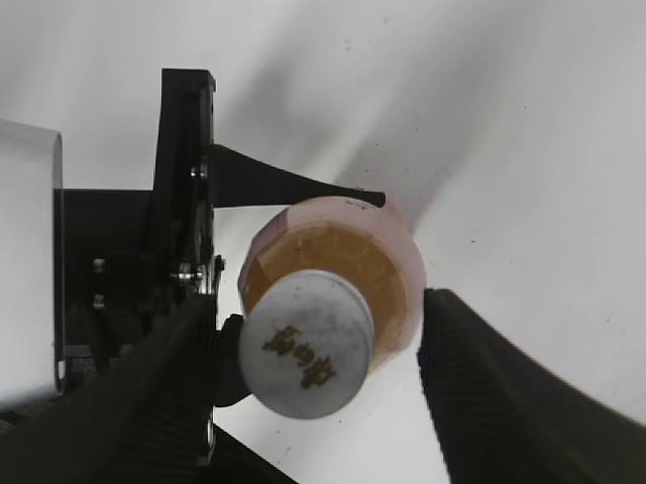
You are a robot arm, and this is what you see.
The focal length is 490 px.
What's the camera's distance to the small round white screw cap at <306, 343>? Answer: About 0.103 meters.
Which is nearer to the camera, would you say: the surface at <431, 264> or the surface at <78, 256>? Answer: The surface at <78, 256>.
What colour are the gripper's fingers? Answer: The gripper's fingers are black.
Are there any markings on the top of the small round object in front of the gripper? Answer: Yes, there are.
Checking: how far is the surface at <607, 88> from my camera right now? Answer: About 0.282 meters.
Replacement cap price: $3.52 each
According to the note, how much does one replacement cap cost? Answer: $3.52
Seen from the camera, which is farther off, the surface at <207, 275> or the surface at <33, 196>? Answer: The surface at <207, 275>.
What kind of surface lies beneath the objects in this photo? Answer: It is a plain, pale surface with soft shadows on it.
